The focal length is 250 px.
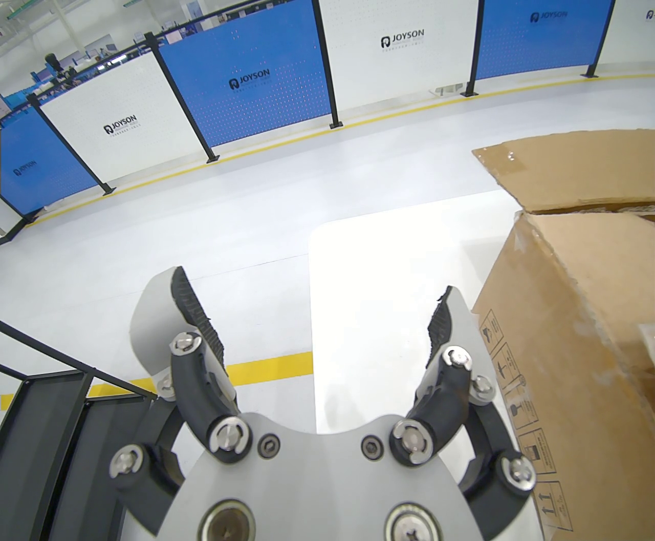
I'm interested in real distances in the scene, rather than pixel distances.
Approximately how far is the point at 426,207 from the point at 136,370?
56.58 inches

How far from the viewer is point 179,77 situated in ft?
7.042

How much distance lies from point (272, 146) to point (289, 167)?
61.1 cm

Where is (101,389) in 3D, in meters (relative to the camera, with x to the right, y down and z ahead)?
(-1.096, 0.573, 1.173)

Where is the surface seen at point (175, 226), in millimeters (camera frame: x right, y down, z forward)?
(-1151, -403, 1967)

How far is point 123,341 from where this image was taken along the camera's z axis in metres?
1.304

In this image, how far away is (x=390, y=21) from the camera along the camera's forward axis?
1983mm

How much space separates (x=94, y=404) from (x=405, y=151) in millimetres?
2527

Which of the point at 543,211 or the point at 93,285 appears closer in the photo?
the point at 543,211

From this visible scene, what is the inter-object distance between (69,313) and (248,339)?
4.557ft

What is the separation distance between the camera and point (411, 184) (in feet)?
5.451

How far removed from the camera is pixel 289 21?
1949 mm

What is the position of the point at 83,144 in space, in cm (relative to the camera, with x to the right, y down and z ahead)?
(-250.2, -139.9, 242.9)

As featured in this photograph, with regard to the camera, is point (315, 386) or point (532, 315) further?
point (315, 386)

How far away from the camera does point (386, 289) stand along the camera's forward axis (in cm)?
36.5

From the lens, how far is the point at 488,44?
210.4 cm

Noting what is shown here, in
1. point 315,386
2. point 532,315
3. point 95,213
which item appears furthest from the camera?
point 95,213

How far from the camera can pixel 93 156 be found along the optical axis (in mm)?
2535

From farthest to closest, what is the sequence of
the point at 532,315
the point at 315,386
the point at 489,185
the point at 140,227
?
the point at 140,227, the point at 489,185, the point at 315,386, the point at 532,315

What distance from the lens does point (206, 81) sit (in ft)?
7.198

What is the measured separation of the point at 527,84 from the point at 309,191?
270.7 cm

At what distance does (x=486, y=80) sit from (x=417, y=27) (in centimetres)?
94.3

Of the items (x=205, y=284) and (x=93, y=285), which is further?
(x=93, y=285)
